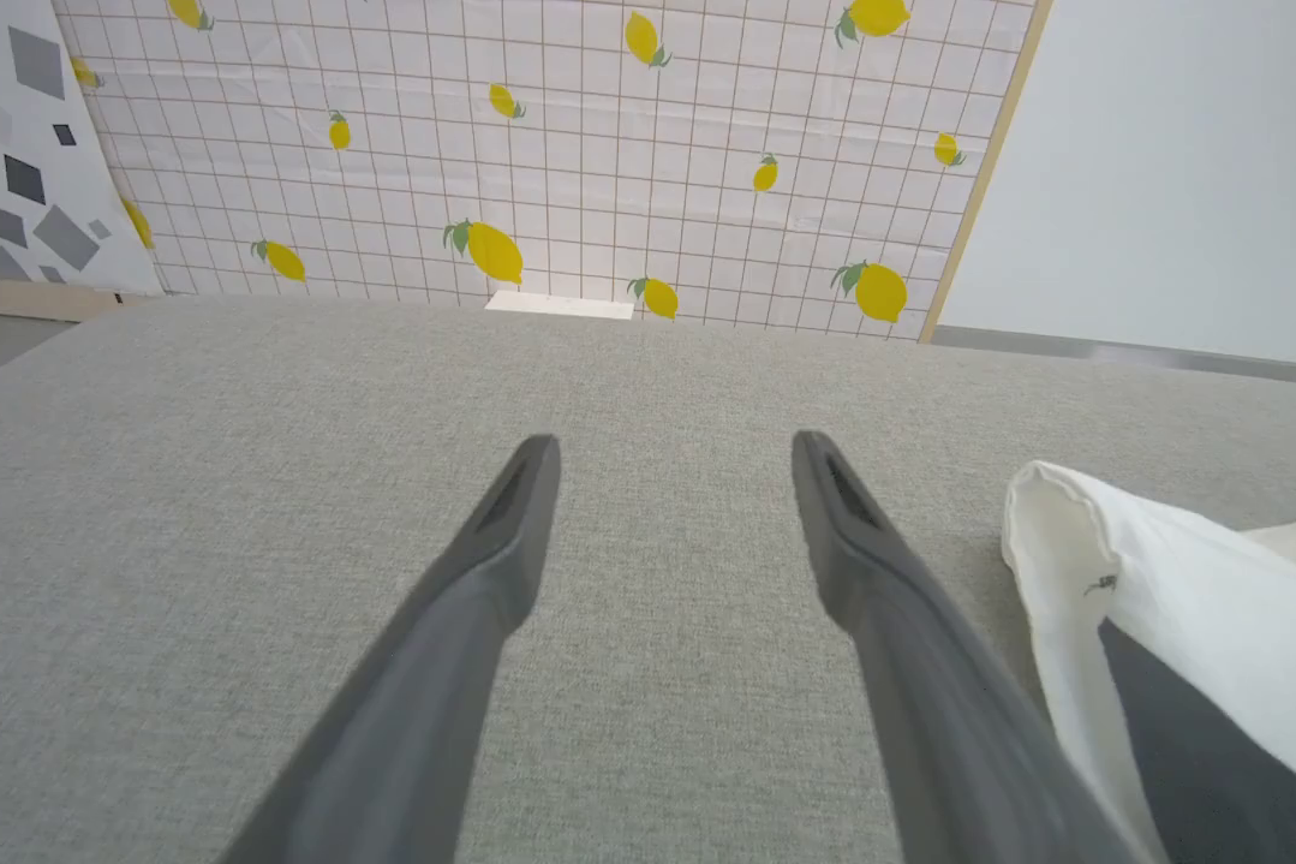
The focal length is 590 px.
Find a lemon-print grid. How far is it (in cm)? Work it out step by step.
Pixel: (610, 177)
Opposite edges: (114, 168), (979, 168)
Size in the image = 979 - 114 = 865 px
Physical size ≈ 118.7 cm
Distance = focal length * physical size / size in the image = 590 * 118.7 / 865 = 81.0 cm
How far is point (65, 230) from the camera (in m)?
0.867
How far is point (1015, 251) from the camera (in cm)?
98.1
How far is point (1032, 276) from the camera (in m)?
1.004
